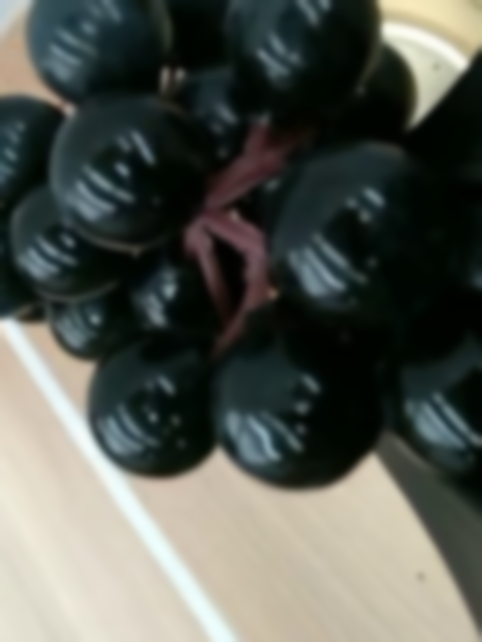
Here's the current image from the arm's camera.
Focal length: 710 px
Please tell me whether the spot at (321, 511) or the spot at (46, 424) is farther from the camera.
the spot at (46, 424)

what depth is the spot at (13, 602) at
43.6 centimeters

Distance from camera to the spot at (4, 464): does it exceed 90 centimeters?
no

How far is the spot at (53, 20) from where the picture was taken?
9.4 centimeters

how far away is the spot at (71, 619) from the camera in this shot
42.1 centimeters

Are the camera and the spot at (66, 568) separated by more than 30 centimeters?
yes

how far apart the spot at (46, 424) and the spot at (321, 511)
16.2 centimeters

